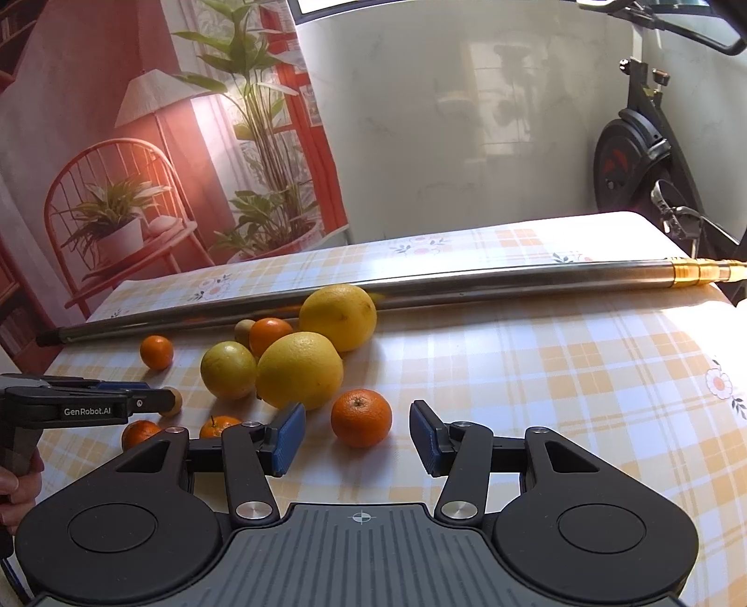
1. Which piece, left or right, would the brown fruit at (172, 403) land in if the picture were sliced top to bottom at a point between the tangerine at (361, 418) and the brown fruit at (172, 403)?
Left.
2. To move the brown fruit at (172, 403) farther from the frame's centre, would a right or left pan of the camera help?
Right.
